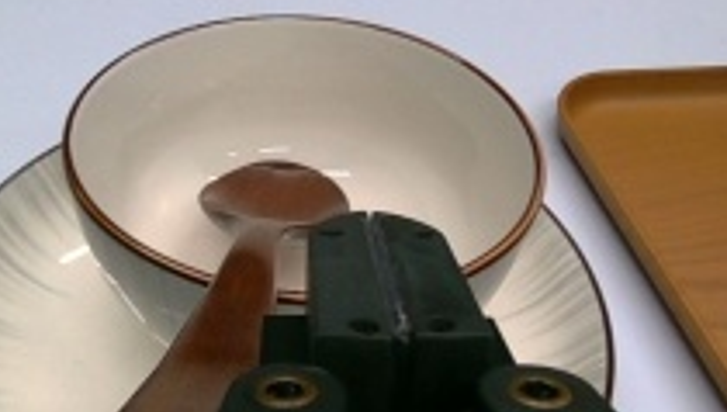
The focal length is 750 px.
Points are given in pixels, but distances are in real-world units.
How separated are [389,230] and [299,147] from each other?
0.381 feet

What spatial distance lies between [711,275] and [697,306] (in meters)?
0.018

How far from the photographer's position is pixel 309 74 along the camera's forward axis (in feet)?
0.752

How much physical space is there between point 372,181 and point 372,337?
0.502 feet

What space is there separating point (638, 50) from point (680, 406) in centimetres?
21.7

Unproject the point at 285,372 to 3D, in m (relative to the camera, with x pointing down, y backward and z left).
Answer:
(0.017, -0.076, 0.008)

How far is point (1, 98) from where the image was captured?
0.304 meters

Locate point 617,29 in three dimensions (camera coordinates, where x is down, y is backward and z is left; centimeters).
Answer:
(-8.9, -40.1, -12.9)

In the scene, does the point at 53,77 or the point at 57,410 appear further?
the point at 53,77

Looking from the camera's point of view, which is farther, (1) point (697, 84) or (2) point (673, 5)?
(2) point (673, 5)

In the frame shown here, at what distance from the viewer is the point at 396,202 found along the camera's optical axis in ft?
0.755

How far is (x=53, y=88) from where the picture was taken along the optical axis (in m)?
0.313

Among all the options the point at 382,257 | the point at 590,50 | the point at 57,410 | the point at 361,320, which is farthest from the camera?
the point at 590,50

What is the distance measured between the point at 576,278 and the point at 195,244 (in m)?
0.109

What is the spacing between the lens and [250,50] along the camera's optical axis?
224 mm

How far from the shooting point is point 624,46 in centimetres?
38.9

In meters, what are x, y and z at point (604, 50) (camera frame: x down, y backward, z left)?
(-0.075, -0.383, -0.117)

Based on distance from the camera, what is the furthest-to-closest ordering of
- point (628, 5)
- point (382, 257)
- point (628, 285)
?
point (628, 5) → point (628, 285) → point (382, 257)

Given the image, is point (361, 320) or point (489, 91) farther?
point (489, 91)

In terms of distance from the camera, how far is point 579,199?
0.293 meters

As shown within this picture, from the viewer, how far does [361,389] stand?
0.268 feet

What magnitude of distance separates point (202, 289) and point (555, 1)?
330 millimetres

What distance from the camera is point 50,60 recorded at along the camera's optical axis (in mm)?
327
